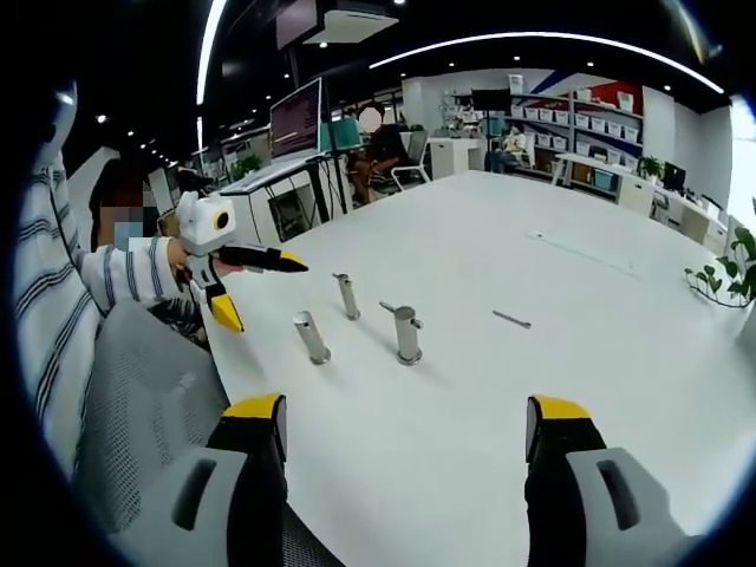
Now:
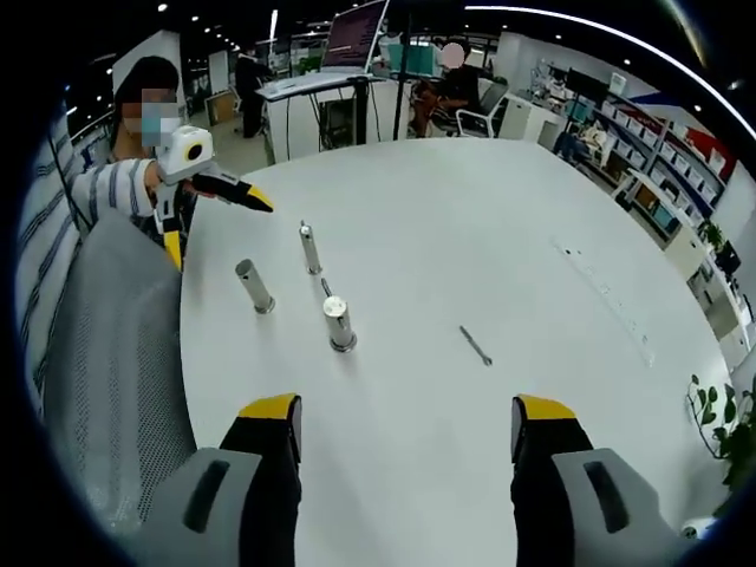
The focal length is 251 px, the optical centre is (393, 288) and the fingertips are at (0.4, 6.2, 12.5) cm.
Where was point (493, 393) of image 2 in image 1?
[544, 345]
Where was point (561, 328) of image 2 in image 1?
[566, 285]
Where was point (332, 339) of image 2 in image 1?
[402, 357]
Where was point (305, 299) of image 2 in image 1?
[359, 339]
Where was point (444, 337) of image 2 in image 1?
[486, 322]
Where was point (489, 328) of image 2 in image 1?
[515, 302]
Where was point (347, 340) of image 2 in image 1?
[415, 353]
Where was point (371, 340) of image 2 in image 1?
[434, 346]
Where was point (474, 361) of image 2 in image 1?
[517, 330]
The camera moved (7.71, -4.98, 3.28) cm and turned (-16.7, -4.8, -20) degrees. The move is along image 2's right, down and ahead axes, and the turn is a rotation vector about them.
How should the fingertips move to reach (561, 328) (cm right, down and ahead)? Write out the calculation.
Match in image 1: (566, 285)
Lens distortion: too large to triangulate
Depth by eye ≈ 26.4 cm
Right of the camera ≈ 21.2 cm
Down from the camera ≈ 5.1 cm
From the fingertips = (right, down, depth) - fingertips = (21.2, 5.1, 26.4) - (0.4, 6.2, 12.5) = (20.8, -1.1, 13.9) cm
If I closed now, would that point be between the fingertips? no
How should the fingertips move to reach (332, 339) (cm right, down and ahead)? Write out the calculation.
Match in image 1: (402, 357)
Lens distortion: small
With the camera's turn undone = (402, 357) rotated by (16.7, 4.8, 20) degrees = (411, 286)
Parallax in x = 411 - 332 = 79 px
Pixels from centre = 411 - 393 = 18 px
Depth = (focal length · move right - pixels from centre · move ahead) / parallax = (251 · 7.71 - 18 · 3.28) / 79 = (1935.21 - 59.04) / 79 = 1876.17 / 79 = 23.7 cm
Right of the camera ≈ -6.0 cm
Down from the camera ≈ 5.0 cm
From the fingertips = (right, down, depth) - fingertips = (-6.0, 5.0, 23.7) - (0.4, 6.2, 12.5) = (-6.4, -1.2, 11.2) cm
If I closed now, would that point be between the fingertips? no
